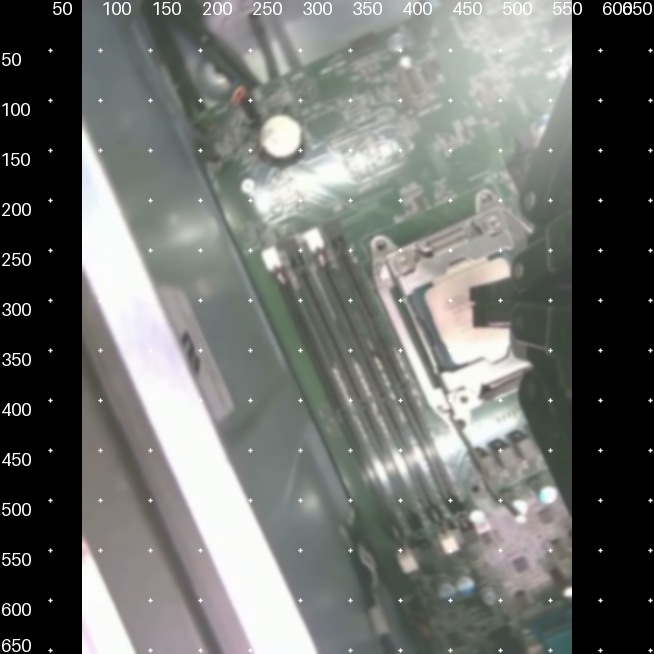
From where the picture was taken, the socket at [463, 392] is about 0.189 metres away.
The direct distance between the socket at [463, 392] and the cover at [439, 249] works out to 0.068 metres.
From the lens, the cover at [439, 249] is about 0.189 metres away.
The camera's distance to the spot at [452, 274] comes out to 0.188 metres.
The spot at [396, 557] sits 0.194 metres from the camera.
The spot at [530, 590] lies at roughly 0.194 metres from the camera.
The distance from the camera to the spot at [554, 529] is 0.194 metres.
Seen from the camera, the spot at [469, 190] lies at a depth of 0.195 metres.
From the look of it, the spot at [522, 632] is 0.193 metres from the camera.
